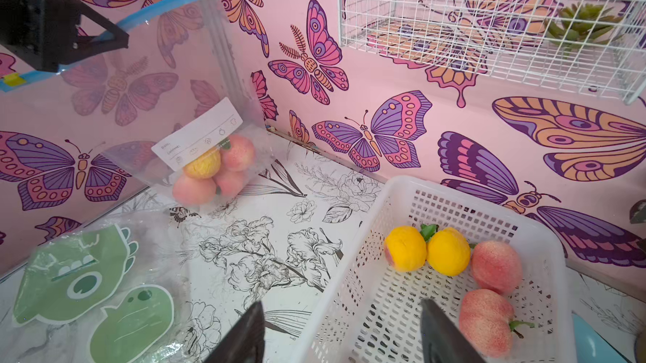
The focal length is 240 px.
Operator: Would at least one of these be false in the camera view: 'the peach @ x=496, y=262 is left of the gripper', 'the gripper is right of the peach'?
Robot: yes
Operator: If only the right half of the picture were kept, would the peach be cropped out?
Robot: no
